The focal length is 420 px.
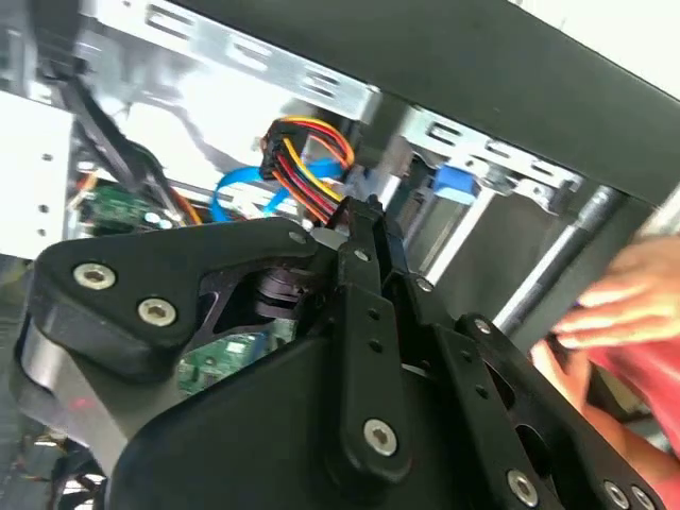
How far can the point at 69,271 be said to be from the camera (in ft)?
0.22

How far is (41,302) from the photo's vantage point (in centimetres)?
6.4

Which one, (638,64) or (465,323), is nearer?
(465,323)

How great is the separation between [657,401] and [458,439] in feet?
2.31

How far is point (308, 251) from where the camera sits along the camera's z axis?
11.1cm

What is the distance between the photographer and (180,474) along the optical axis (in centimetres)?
5.2

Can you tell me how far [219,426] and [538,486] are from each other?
0.05 m

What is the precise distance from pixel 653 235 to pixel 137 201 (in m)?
0.49

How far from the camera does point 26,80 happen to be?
151 mm

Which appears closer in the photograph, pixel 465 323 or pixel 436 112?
pixel 465 323

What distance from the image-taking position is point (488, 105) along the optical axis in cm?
13.8

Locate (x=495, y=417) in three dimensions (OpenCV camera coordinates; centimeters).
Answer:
(2.9, 3.1, 7.8)

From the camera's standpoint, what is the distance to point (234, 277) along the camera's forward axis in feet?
0.31

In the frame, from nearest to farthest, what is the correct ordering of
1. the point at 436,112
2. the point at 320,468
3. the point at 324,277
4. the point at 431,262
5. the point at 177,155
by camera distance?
1. the point at 320,468
2. the point at 324,277
3. the point at 436,112
4. the point at 431,262
5. the point at 177,155

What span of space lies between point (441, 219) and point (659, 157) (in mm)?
85

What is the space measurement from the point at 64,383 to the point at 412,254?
0.494ft

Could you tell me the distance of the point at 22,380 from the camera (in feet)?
0.24

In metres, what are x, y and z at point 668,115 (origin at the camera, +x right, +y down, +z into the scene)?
(0.120, -0.050, 0.150)

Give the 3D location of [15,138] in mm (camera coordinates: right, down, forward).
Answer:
(-101, -36, 131)

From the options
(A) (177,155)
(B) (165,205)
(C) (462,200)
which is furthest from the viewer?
(A) (177,155)

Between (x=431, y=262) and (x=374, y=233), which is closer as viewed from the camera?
(x=374, y=233)

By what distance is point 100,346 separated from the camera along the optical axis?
0.212ft
